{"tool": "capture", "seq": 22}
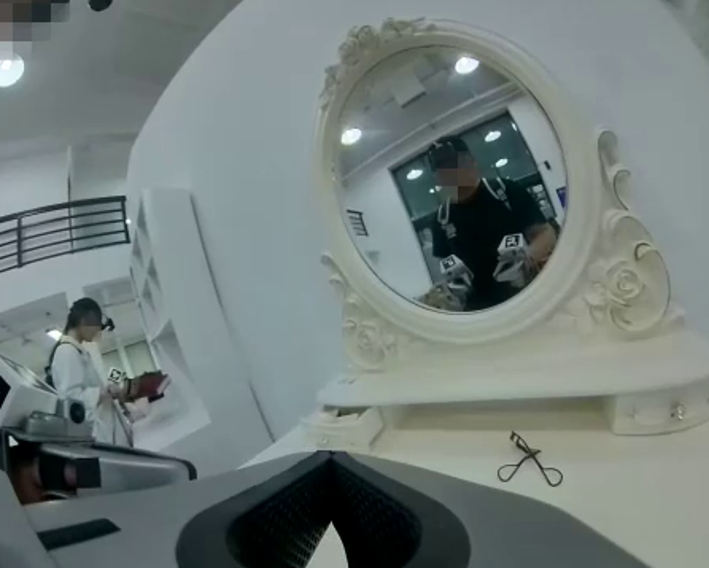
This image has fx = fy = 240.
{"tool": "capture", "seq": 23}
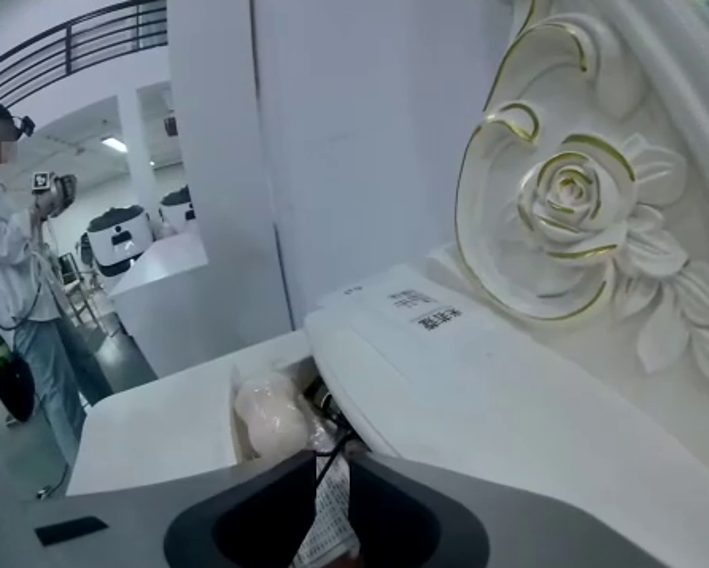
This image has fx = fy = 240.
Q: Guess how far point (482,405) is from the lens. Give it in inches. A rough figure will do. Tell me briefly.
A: Roughly 4 in from the viewpoint.
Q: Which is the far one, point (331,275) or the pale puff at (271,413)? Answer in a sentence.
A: I think point (331,275).
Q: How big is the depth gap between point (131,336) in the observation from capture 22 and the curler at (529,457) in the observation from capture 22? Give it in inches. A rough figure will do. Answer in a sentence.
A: Point (131,336) in the observation from capture 22 is farther by 88 in.
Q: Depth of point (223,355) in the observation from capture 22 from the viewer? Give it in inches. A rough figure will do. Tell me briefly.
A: Estimated at 39 in.
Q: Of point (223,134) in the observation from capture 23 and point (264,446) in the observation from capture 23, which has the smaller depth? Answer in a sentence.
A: The nearer one is point (264,446) in the observation from capture 23.
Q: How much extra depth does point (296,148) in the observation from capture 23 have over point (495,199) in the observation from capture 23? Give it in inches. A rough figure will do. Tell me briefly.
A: By about 14 in.
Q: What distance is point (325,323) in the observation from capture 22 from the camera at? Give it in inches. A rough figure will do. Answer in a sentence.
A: It's roughly 27 in from the lens.
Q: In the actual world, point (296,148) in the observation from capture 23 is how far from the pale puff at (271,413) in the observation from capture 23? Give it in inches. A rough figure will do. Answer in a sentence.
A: I'd say 22 in.
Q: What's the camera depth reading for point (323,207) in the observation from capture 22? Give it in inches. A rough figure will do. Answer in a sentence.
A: It's about 23 in away.
